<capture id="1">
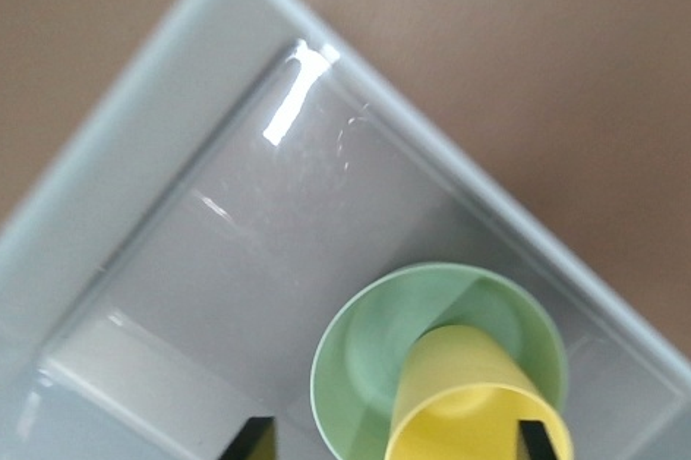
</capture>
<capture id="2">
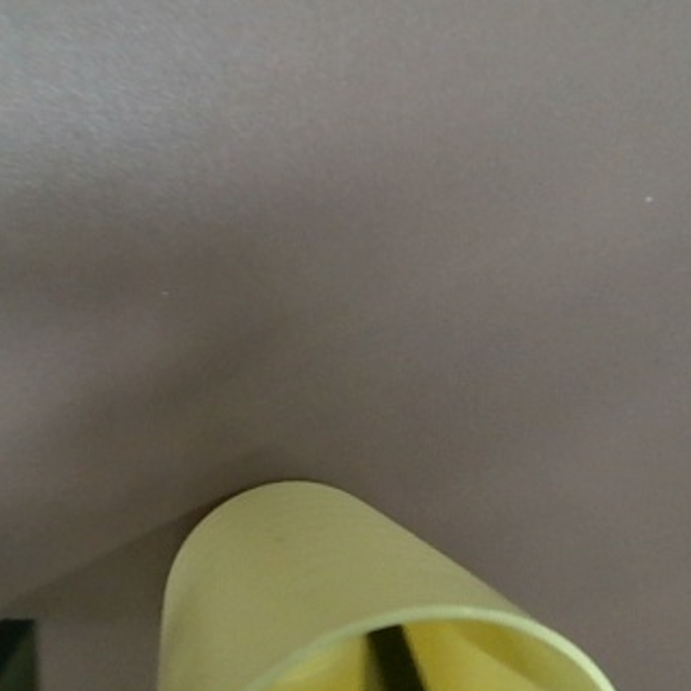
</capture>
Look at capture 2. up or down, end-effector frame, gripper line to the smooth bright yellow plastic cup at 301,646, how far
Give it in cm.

Up by 2.3 cm.

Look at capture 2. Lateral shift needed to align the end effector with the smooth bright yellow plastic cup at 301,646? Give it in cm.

Right by 1.7 cm.

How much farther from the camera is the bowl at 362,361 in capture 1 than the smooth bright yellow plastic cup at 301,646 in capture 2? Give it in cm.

19.1 cm.

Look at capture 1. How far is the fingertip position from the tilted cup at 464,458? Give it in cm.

Approximately 12.2 cm.

